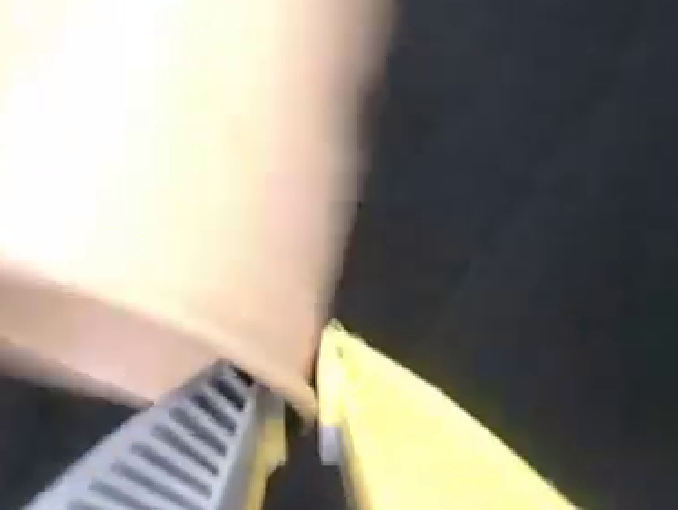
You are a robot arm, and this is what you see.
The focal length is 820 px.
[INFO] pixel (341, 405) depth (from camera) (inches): 4.6
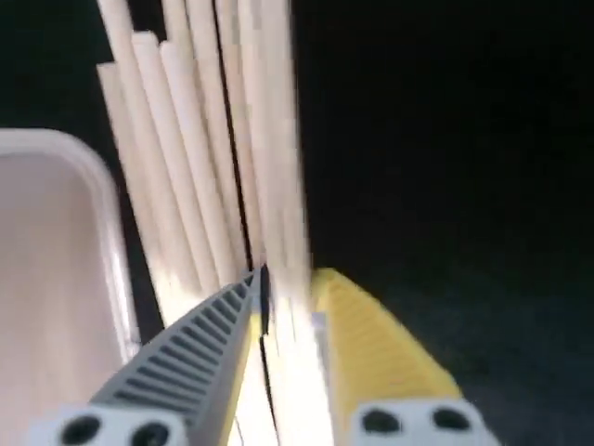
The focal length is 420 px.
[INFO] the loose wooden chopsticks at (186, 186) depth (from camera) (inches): 4.5
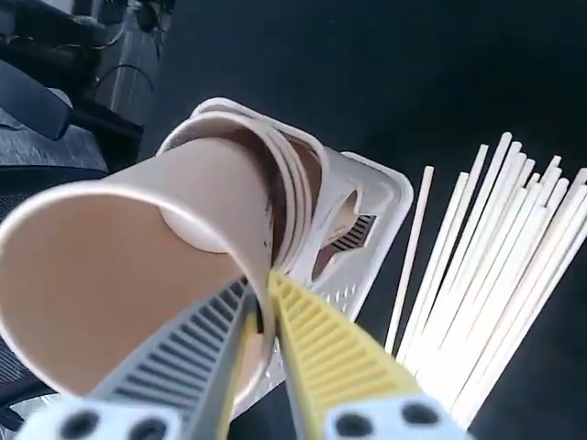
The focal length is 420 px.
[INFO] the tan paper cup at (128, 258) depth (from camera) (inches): 6.5
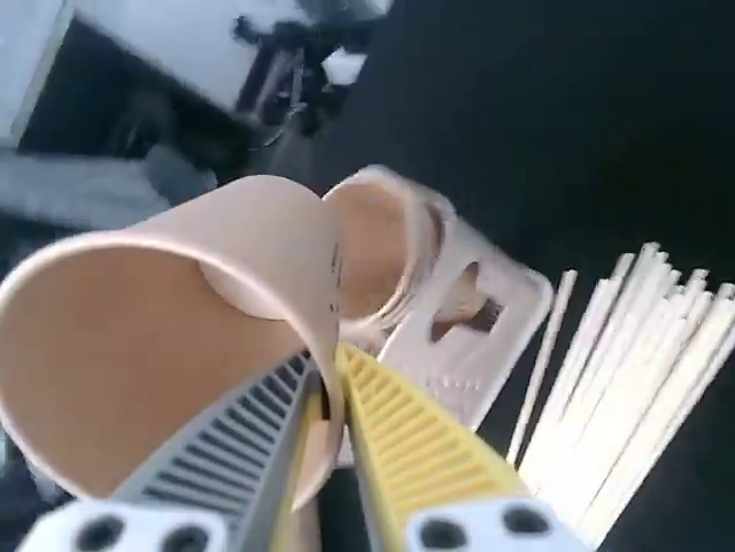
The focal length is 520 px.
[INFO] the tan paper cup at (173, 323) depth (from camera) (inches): 6.9
